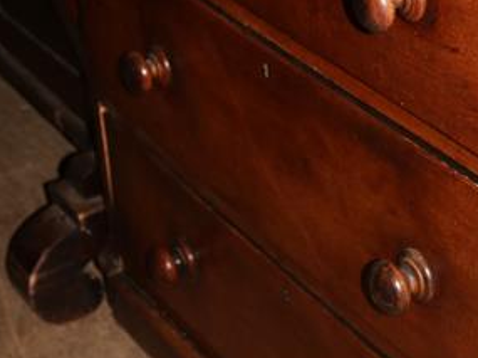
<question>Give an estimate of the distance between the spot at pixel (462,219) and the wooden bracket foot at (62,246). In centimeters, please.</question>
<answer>105.7 cm</answer>
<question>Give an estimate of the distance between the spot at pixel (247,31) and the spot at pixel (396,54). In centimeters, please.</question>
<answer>28.4 cm</answer>
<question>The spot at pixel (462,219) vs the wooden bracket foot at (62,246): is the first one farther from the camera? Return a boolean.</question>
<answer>False</answer>
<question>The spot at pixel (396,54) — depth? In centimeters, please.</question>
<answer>200.4 cm</answer>
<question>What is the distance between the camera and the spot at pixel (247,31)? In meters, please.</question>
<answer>2.235 m</answer>
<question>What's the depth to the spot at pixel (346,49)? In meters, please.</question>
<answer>2.074 m</answer>
